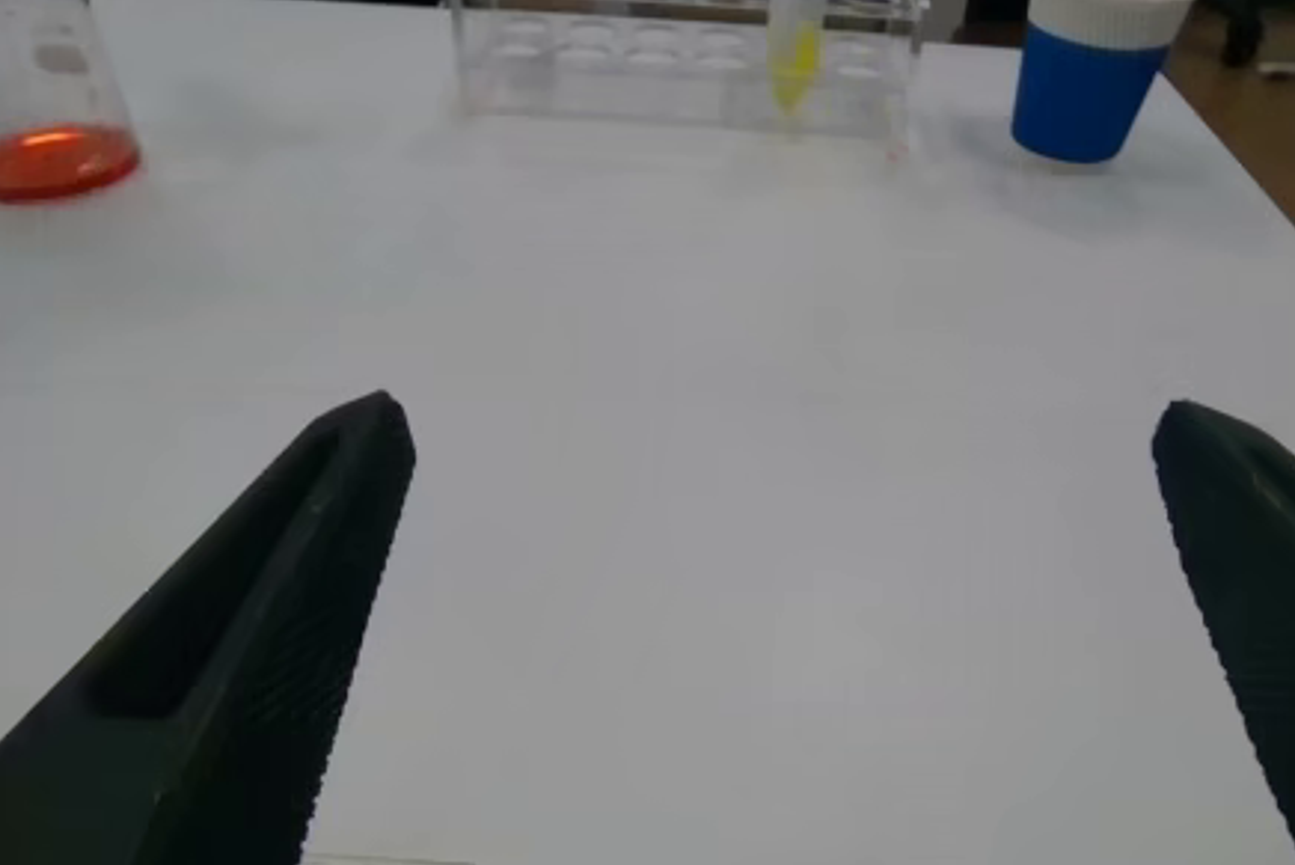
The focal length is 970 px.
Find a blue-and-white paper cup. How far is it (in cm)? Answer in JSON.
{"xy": [1112, 1], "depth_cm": 43.7}
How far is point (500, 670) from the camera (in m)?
0.26
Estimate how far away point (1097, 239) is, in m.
0.46
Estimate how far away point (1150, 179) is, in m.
0.50
